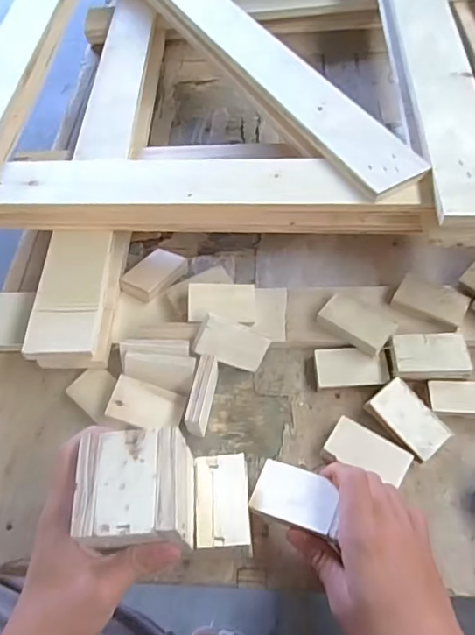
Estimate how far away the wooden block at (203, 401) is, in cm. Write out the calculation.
Endpoints: (212, 356), (192, 435)
Actual size ≈ 8.1 cm
Size in the image = √((212 − 192)² + (435 − 356)²) = 81 px
Focal length ≈ 510 px
Depth = focal length × actual size / size in the image = 510 × 8.1 / 81 = 51.0 cm
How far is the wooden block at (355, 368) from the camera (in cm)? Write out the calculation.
Endpoints: (314, 369), (386, 364)
Actual size ≈ 7.4 cm
Size in the image = √((386 − 314)² + (369 − 364)²) = 72 px
Depth = focal length × actual size / size in the image = 510 × 7.4 / 72 = 52.4 cm
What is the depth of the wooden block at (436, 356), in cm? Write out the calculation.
Endpoints: (391, 357), (470, 355)
Actual size ≈ 7.8 cm
Size in the image = √((470 − 391)² + (357 − 355)²) = 79 px
Depth = focal length × actual size / size in the image = 510 × 7.8 / 79 = 50.4 cm
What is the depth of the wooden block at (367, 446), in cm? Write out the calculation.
Endpoints: (329, 433), (405, 474)
Actual size ≈ 8.0 cm
Size in the image = √((405 − 329)² + (474 − 433)²) = 86 px
Depth = focal length × actual size / size in the image = 510 × 8.0 / 86 = 47.4 cm
